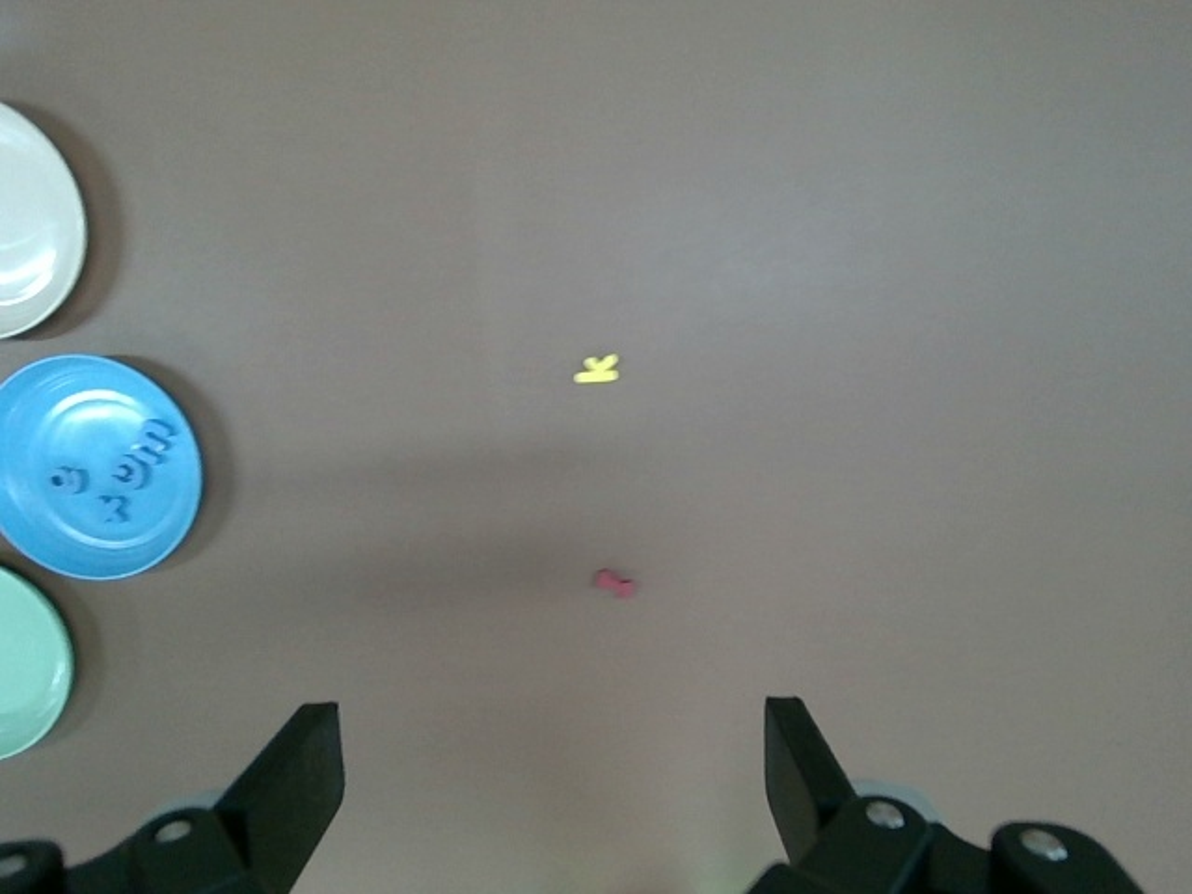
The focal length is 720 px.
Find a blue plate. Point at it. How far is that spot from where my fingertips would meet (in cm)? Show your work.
Where the fingertips would meet: at (553, 712), depth: about 16.4 cm
Blue plate: at (101, 466), depth: about 63.6 cm
Forward = object depth - fingertip depth = 63.6 - 16.4 = 47.2 cm
Right of the fingertips: about -43.4 cm
Down from the fingertips: about -4.5 cm
Straight-line distance = sqrt(forward^2 + right^2 + down^2) = sqrt(47.2^2 + (-43.4)^2 + (-4.5)^2) = 64.3 cm
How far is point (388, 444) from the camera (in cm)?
63.0
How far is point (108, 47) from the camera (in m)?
0.588
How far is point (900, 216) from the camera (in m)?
0.585
